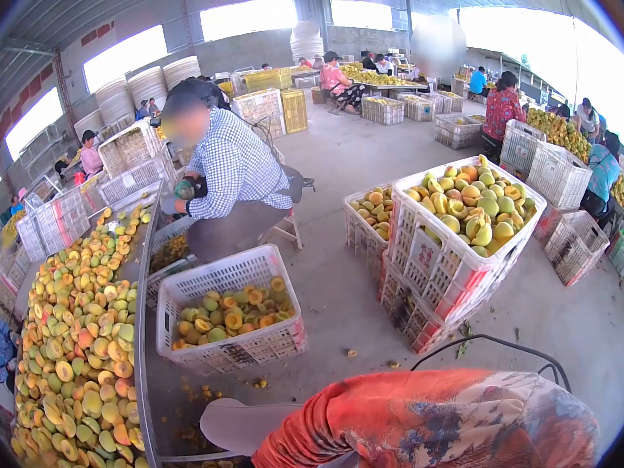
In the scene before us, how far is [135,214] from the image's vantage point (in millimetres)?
1003

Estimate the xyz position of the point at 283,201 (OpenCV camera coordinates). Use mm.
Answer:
(-125, -145, 1057)

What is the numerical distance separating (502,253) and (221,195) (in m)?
0.899

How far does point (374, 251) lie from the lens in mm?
955

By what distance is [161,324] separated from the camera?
69.9cm

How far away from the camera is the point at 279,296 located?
0.986 metres

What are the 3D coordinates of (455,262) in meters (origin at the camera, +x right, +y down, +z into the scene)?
(0.348, 0.065, 0.503)

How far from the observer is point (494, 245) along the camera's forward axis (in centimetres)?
47.5

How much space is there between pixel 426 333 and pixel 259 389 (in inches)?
25.87

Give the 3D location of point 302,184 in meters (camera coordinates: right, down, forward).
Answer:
(-0.047, -0.240, 1.136)

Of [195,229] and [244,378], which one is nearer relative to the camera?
[244,378]

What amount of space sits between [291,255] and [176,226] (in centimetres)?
68.3

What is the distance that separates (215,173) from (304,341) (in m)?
0.719

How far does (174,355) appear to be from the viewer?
0.640 m

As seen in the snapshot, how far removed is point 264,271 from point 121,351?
66.1 cm

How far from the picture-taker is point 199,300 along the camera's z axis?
964 mm

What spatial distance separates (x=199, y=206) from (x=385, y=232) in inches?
29.02

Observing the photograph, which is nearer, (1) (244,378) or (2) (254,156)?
(1) (244,378)

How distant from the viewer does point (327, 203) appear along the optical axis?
1.631 meters

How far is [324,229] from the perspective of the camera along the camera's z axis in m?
1.441
